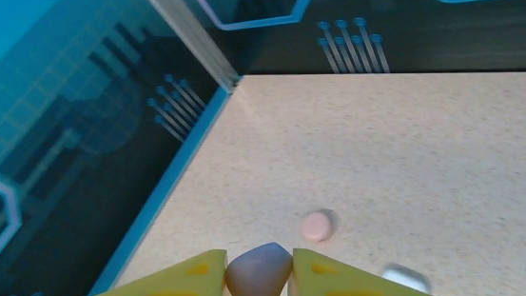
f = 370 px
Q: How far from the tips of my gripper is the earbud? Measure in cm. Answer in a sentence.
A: The earbud lies roughly 0.9 centimeters from the fingertips.
